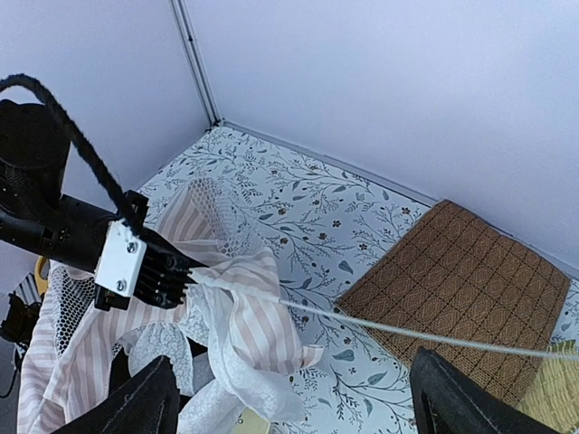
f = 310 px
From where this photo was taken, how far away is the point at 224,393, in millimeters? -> I'd estimate 242 millimeters.
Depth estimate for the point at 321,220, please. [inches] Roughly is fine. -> About 24 inches.
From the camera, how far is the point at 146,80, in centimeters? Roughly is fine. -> Roughly 71 centimeters from the viewpoint.
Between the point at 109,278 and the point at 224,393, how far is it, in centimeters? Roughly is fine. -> That's roughly 15 centimeters.
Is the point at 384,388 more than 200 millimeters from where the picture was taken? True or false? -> true
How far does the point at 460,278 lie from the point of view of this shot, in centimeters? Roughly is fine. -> 46 centimeters.
